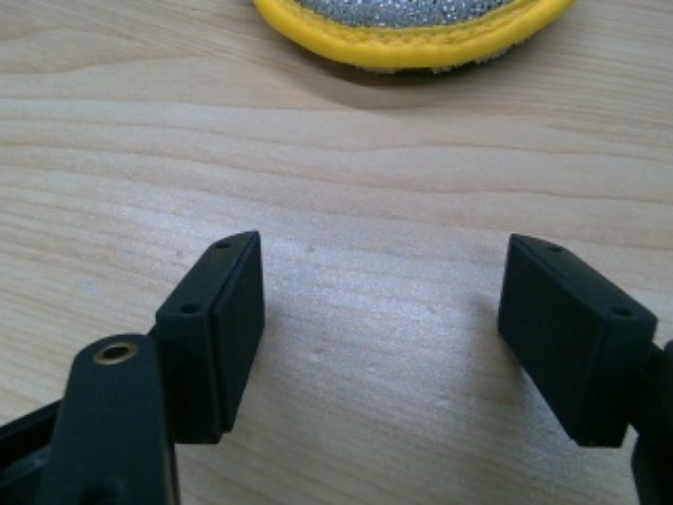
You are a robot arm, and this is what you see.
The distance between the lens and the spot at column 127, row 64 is 15.3 centimetres.
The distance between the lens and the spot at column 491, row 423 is 9.8 centimetres.
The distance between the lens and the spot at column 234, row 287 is 7.5 centimetres.
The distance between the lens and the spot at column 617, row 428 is 6.9 centimetres.
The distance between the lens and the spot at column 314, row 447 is 9.6 centimetres.
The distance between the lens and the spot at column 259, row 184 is 12.9 centimetres.
